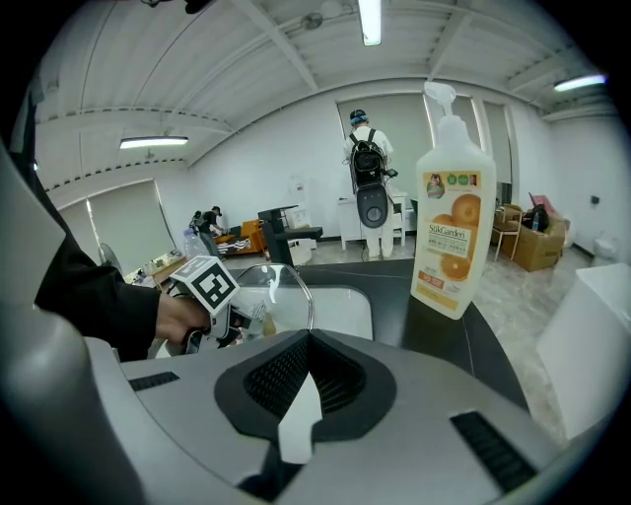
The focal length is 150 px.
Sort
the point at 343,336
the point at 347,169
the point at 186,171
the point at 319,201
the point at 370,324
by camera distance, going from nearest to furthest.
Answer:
the point at 343,336 → the point at 370,324 → the point at 347,169 → the point at 319,201 → the point at 186,171

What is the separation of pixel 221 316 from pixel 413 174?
3.048 m

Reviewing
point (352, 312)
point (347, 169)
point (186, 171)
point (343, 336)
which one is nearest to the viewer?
point (343, 336)

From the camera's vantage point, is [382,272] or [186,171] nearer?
[382,272]

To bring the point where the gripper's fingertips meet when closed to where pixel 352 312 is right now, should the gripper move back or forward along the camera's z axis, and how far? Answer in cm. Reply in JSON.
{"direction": "forward", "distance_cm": 16.2}

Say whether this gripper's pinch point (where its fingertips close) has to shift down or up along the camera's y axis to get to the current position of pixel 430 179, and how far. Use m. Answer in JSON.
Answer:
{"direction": "up", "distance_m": 0.148}

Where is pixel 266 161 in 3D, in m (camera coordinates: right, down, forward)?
(-0.895, -1.876, 2.571)

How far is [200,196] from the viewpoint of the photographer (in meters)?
3.281

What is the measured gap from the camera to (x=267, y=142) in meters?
2.420

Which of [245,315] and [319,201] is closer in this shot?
[245,315]

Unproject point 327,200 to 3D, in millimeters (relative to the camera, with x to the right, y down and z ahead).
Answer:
(286, -1012, 2596)

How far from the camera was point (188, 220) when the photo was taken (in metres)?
3.229

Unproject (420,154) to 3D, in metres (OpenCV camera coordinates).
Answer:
(1.851, -1.742, 1.905)

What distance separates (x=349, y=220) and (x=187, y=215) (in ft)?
13.240

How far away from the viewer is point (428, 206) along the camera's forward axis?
0.158 metres

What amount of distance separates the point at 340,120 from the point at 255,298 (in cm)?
303.5

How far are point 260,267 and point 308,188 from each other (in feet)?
8.355

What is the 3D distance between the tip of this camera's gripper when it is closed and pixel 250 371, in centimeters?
5.7

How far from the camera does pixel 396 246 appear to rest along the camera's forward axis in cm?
214.0

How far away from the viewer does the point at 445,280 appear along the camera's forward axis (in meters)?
0.159

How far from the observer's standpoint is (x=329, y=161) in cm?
233.1

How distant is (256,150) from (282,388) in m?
3.481

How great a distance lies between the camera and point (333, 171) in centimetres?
238.0

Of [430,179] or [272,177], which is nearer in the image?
[430,179]

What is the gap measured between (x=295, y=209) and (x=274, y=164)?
106.7 cm

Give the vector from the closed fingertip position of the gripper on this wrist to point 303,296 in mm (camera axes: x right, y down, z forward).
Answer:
(-15, 45, 248)

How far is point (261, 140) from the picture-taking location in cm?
242.3
